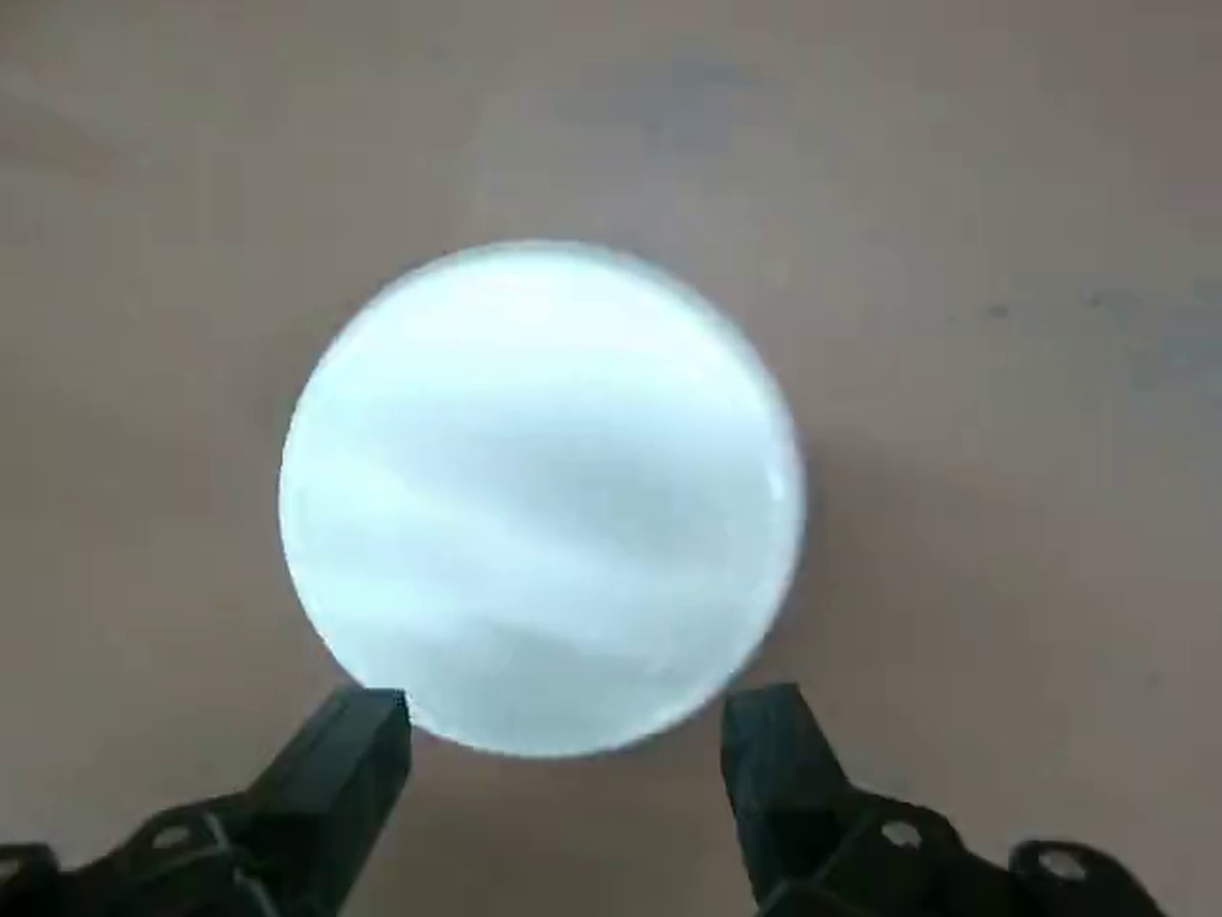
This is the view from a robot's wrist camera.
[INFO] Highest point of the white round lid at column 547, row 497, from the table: 28 mm
